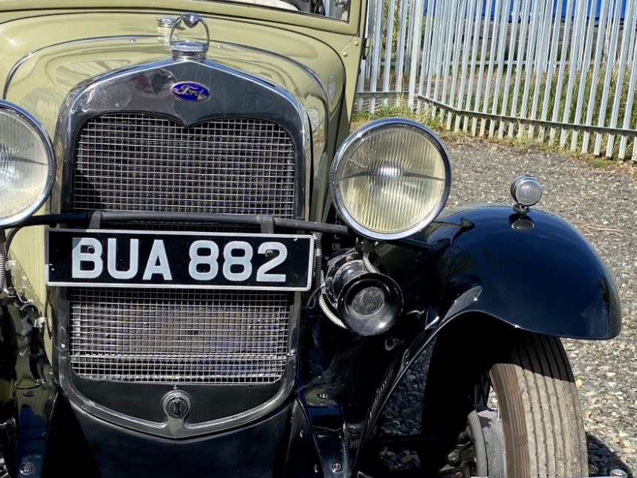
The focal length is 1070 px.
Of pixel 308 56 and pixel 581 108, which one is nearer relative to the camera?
pixel 308 56

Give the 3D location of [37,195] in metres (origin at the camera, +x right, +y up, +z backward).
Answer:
(-0.58, 0.09, -2.19)

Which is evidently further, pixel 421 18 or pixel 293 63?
pixel 421 18

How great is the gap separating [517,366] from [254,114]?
824 millimetres

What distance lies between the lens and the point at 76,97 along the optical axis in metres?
2.36

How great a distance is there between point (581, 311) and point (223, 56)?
1084 millimetres

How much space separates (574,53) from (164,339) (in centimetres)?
745

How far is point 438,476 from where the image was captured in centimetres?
279

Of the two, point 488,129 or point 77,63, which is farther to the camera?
point 488,129

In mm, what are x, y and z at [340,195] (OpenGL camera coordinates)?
(46, 91, -2326)

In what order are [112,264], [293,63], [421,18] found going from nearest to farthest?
[112,264]
[293,63]
[421,18]

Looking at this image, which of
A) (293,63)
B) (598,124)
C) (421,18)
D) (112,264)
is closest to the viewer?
(112,264)

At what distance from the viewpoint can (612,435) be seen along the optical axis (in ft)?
12.7

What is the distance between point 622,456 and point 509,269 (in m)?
1.49

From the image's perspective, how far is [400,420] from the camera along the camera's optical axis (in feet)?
12.6

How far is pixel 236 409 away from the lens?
2.50 meters

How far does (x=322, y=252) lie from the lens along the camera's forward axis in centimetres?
268

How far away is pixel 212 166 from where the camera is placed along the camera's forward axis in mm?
2382

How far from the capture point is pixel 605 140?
901 cm

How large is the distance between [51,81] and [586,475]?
1.57 metres

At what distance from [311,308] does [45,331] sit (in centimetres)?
69

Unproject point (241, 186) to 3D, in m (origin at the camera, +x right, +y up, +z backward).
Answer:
(-0.17, 0.12, -2.41)

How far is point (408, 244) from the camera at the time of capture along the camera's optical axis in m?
2.77
